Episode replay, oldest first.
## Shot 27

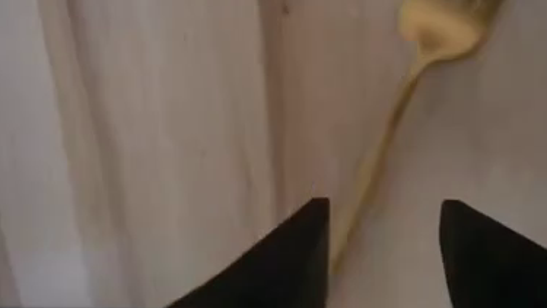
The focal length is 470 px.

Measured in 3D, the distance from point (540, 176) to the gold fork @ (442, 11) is 2.4 inches.
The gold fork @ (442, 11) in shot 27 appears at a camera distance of 5.3 inches.
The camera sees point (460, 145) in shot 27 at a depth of 5.7 inches.
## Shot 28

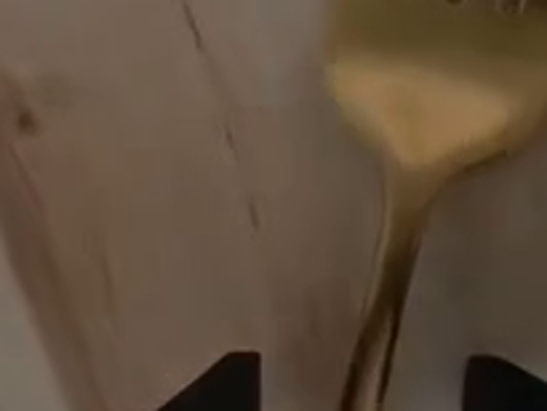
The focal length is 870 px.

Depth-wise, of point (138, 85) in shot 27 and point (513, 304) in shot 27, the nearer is point (513, 304) in shot 27.
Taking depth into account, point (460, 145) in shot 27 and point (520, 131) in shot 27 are 0.7 inches apart.
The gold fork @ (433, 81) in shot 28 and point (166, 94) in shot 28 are 1.3 inches apart.
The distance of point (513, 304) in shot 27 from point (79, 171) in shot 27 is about 7.3 inches.
